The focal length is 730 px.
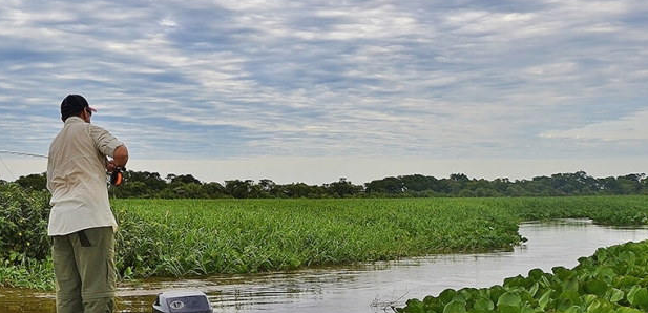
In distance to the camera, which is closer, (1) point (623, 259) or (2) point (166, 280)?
(1) point (623, 259)

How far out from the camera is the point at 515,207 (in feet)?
114

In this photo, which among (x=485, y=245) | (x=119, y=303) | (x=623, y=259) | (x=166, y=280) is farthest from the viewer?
(x=485, y=245)

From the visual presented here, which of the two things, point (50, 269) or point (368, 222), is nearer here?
point (50, 269)

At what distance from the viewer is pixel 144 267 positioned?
9.44 m

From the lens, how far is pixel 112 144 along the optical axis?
436cm

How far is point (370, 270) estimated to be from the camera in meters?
10.9

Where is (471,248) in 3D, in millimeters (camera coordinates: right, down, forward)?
(3061, 1913, 15185)

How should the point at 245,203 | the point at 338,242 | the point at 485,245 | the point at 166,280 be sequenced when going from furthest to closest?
1. the point at 245,203
2. the point at 485,245
3. the point at 338,242
4. the point at 166,280

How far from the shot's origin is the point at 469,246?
50.0 feet

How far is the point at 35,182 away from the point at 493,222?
39.3 feet

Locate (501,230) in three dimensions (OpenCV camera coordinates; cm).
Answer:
(413, 172, 1697)

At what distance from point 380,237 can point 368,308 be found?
6.65 m

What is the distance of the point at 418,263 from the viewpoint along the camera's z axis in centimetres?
1212

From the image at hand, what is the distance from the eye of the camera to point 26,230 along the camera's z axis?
9084mm

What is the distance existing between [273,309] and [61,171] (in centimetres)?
331

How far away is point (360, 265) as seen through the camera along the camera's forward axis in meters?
11.6

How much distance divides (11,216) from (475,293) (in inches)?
277

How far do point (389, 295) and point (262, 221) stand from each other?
15.9 ft

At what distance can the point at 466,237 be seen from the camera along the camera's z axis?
15.5 meters

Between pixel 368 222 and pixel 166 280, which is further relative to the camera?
pixel 368 222

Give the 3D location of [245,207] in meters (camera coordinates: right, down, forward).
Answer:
(-2.08, 1.34, 19.27)

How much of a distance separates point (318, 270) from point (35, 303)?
454cm
